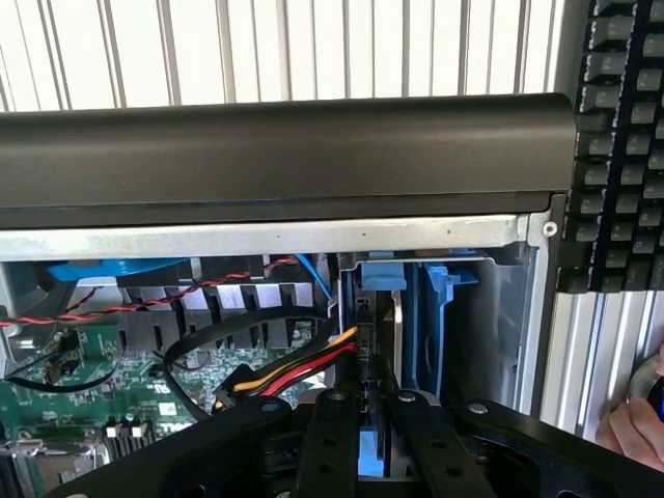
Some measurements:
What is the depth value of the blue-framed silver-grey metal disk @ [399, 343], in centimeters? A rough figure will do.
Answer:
~17 cm.
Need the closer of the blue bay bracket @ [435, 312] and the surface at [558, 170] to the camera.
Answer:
The surface at [558, 170].
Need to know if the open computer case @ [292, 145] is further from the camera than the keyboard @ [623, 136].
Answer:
No.
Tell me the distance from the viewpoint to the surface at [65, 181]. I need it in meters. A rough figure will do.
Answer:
~0.13 m.
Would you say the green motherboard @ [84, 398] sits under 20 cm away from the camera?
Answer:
No.
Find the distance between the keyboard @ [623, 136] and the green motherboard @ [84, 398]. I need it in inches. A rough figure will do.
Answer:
~17 in.
